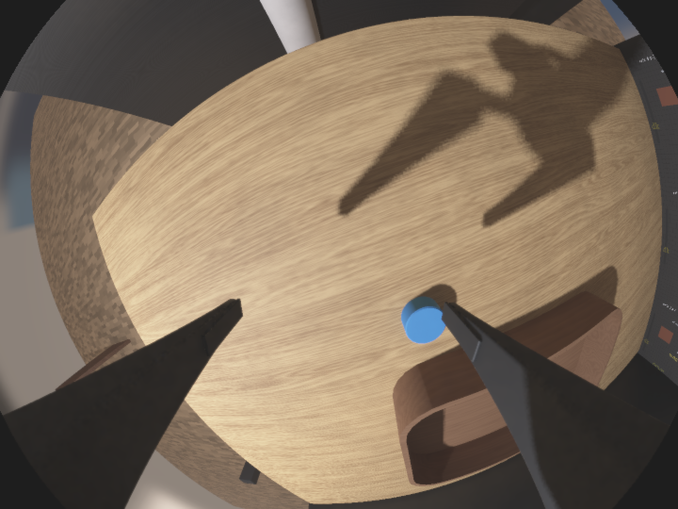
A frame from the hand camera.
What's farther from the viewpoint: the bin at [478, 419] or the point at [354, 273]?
bin at [478, 419]

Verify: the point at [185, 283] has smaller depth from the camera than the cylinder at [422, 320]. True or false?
False.

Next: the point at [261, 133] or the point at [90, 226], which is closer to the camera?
point at [261, 133]

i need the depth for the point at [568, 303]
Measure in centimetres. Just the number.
17.7

